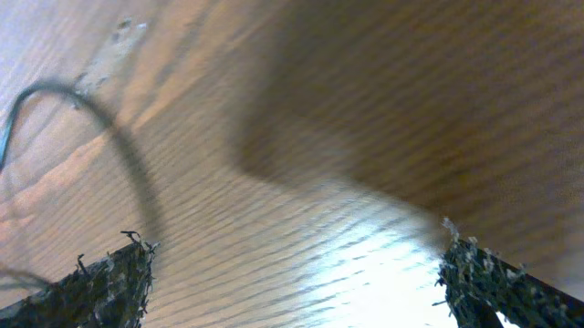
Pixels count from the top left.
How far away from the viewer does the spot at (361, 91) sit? 0.110 meters
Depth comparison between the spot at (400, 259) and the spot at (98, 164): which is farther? the spot at (98, 164)
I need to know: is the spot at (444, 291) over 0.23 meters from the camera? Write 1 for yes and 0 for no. 0
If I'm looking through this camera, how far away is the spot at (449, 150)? 0.099 meters
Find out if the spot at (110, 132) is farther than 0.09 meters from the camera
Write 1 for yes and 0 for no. 1
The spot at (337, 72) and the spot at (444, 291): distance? 0.089 meters
